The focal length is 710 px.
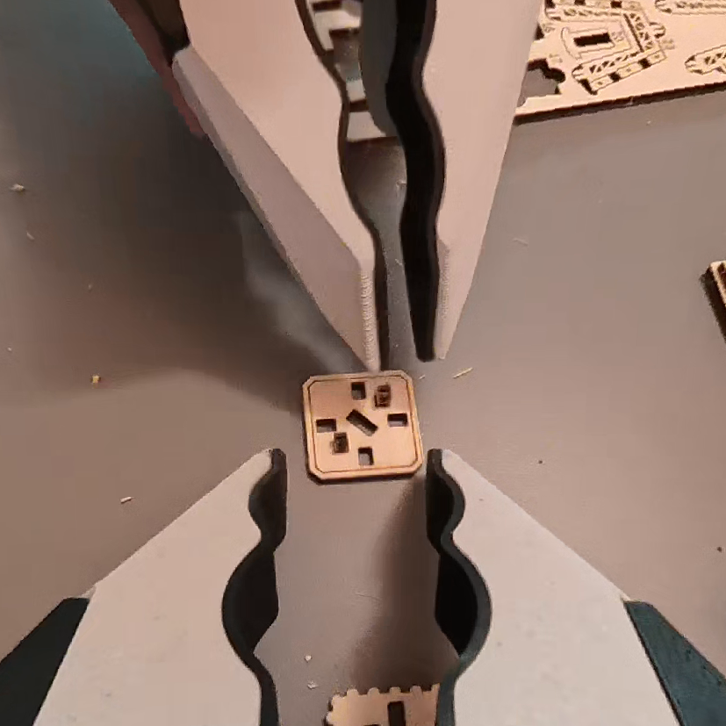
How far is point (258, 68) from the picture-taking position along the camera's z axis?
5.00 inches

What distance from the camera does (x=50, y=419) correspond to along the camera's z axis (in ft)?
0.526

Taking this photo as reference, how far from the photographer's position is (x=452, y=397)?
0.556ft

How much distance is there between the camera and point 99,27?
0.221 meters

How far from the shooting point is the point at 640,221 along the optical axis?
19.9 cm

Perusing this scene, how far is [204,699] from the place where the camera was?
7.1cm

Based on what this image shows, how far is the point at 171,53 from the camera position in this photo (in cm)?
12.5

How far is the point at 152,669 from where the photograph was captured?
7.6cm
